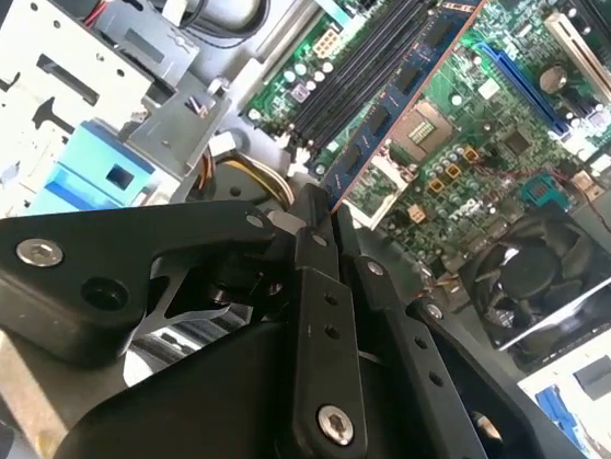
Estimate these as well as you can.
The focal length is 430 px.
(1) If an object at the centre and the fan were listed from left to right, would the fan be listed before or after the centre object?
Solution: After.
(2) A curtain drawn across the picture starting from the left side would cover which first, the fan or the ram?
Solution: The ram.
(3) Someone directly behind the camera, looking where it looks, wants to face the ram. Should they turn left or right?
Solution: Right.
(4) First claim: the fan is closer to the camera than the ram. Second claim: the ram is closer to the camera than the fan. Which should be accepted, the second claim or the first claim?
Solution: The second claim.
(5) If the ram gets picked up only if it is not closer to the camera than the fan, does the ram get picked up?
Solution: No.
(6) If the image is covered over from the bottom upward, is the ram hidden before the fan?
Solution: No.
